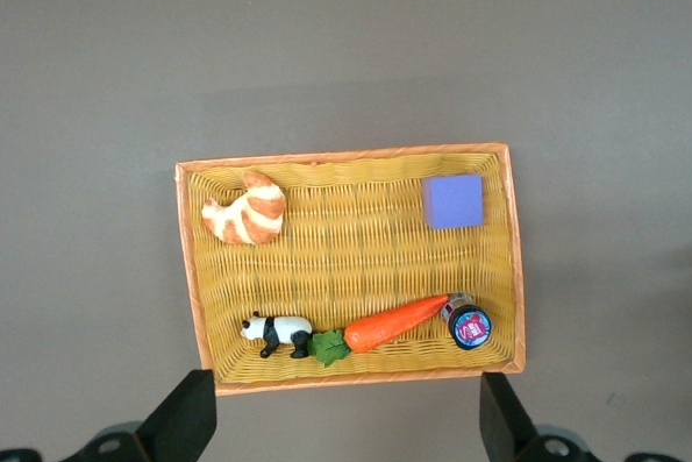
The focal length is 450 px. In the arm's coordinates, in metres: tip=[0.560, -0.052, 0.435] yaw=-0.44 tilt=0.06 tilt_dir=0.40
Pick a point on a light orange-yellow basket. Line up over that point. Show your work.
Light orange-yellow basket: pixel (355, 253)
Going straight down, the gripper lands at: (356, 260)
Gap right in the image ≈ -0.001 m
Gap up in the image ≈ 0.009 m
Image right, in the arm's axes = (cos(yaw), sin(yaw)) = (cos(-0.44), sin(-0.44)) = (0.905, -0.426)
Image up, in the arm's axes = (-sin(yaw), cos(yaw)) = (0.426, 0.905)
Move = gap right × image right + gap up × image up = -0.001 × (0.905, -0.426) + 0.009 × (0.426, 0.905) = (0.003, 0.009) m
Target = tip + move = (0.560, -0.052) + (0.003, 0.009) = (0.563, -0.043) m
Distance to move = √(0.003² + 0.009²) = 0.009 m
Lined up to begin with (within 0.02 m)? 0.009 < 0.02, so yes
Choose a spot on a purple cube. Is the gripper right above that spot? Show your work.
Purple cube: pixel (454, 199)
Going straight down, the gripper lands at: (356, 260)
Gap right in the image ≈ 0.119 m
Gap up in the image ≈ 0.077 m
Image right, in the arm's axes = (cos(yaw), sin(yaw)) = (cos(-0.44), sin(-0.44)) = (0.905, -0.426)
Image up, in the arm's axes = (-sin(yaw), cos(yaw)) = (0.426, 0.905)
Move = gap right × image right + gap up × image up = 0.119 × (0.905, -0.426) + 0.077 × (0.426, 0.905) = (0.140, 0.019) m
Target = tip + move = (0.560, -0.052) + (0.140, 0.019) = (0.700, -0.033) m
Distance to move = √(0.140² + 0.019²) = 0.141 m
Lined up (within 0.02 m)? 0.141 ≥ 0.02, so no
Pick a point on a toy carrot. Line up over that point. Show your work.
Toy carrot: pixel (368, 333)
Going straight down, the gripper lands at: (356, 260)
Gap right in the image ≈ 0.013 m
Gap up in the image ≈ -0.090 m
Image right, in the arm's axes = (cos(yaw), sin(yaw)) = (cos(-0.44), sin(-0.44)) = (0.905, -0.426)
Image up, in the arm's axes = (-sin(yaw), cos(yaw)) = (0.426, 0.905)
Move = gap right × image right + gap up × image up = 0.013 × (0.905, -0.426) + (-0.090) × (0.426, 0.905) = (-0.027, -0.087) m
Target = tip + move = (0.560, -0.052) + (-0.027, -0.087) = (0.533, -0.139) m
Distance to move = √((-0.027)² + (-0.087)²) = 0.091 m
Lined up to begin with (within 0.02 m)? 0.091 ≥ 0.02, so no
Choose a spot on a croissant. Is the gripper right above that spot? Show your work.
Croissant: pixel (251, 220)
Going straight down, the gripper lands at: (356, 260)
Gap right in the image ≈ -0.124 m
Gap up in the image ≈ 0.057 m
Image right, in the arm's axes = (cos(yaw), sin(yaw)) = (cos(-0.44), sin(-0.44)) = (0.905, -0.426)
Image up, in the arm's axes = (-sin(yaw), cos(yaw)) = (0.426, 0.905)
Move = gap right × image right + gap up × image up = -0.124 × (0.905, -0.426) + 0.057 × (0.426, 0.905) = (-0.088, 0.104) m
Target = tip + move = (0.560, -0.052) + (-0.088, 0.104) = (0.472, 0.052) m
Distance to move = √((-0.088)² + 0.104²) = 0.136 m
Lined up (within 0.02 m)? 0.136 ≥ 0.02, so no
